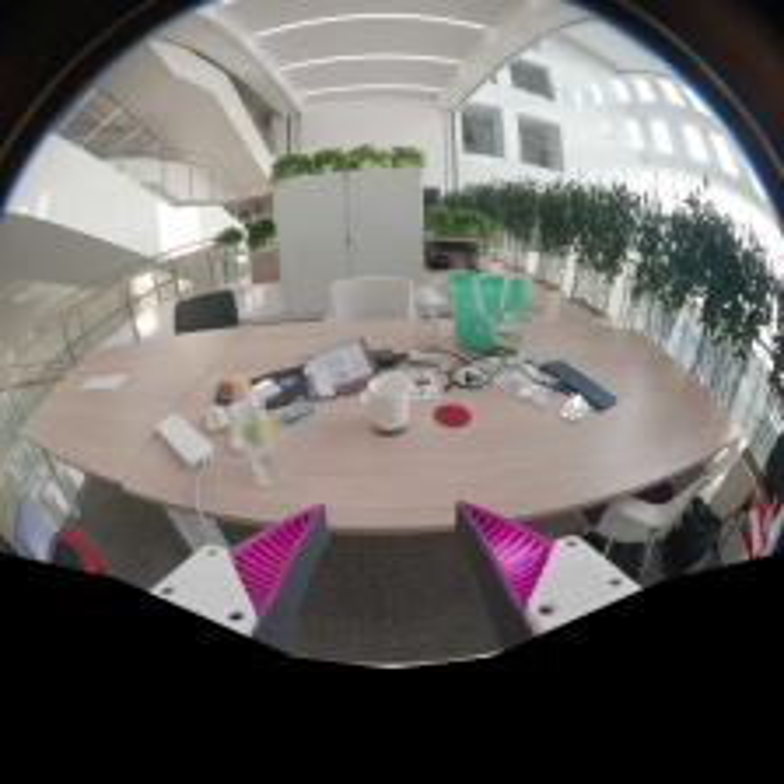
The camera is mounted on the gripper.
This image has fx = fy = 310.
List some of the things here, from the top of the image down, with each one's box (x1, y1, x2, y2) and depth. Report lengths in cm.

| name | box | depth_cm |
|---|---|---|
| green tote bag | [448, 273, 525, 350] | 94.9 |
| white chair | [332, 276, 413, 318] | 135.3 |
| clear plastic bottle | [413, 284, 441, 350] | 91.5 |
| black chair | [175, 290, 238, 332] | 160.2 |
| white paper | [343, 343, 371, 382] | 87.9 |
| white paper | [318, 354, 357, 385] | 88.4 |
| dark blue keyboard | [542, 360, 616, 410] | 86.4 |
| white mug | [368, 371, 410, 434] | 68.9 |
| clear plastic bottle | [234, 392, 284, 486] | 46.1 |
| red round coaster | [434, 406, 472, 427] | 72.7 |
| white power strip | [158, 413, 214, 466] | 59.0 |

